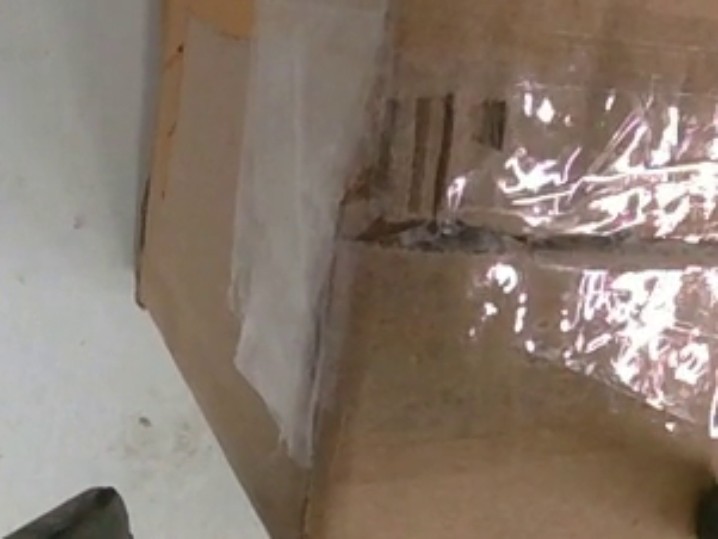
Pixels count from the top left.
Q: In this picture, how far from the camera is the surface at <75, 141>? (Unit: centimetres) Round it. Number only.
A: 22
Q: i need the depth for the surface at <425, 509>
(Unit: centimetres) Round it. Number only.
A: 12
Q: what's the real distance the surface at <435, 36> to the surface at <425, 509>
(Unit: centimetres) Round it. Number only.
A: 5
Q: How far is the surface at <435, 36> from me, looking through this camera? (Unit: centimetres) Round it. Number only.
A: 10
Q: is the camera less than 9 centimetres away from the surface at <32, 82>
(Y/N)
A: N
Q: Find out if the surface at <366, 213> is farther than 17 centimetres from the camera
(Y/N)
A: N
